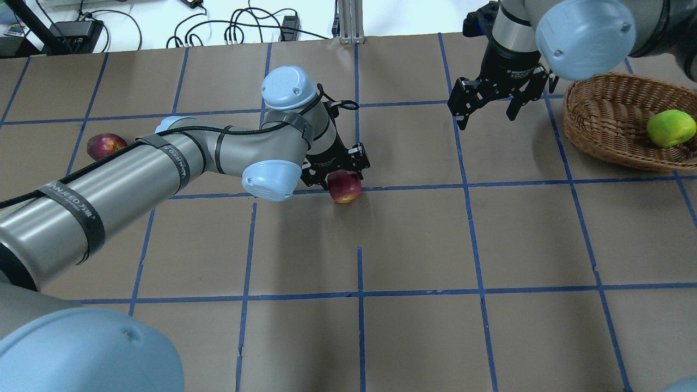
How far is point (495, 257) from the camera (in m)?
0.802
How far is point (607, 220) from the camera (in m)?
0.823
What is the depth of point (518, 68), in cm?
52.6
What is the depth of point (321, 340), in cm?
75.1
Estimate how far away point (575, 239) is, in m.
0.808
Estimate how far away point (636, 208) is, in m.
0.831
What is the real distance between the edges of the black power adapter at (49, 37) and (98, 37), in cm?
14.1
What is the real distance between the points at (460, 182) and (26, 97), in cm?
119.8
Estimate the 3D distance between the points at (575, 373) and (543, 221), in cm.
30.1
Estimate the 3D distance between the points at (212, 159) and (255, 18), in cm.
87.0
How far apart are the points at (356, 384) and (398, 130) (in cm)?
58.0
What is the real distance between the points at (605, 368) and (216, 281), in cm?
78.6
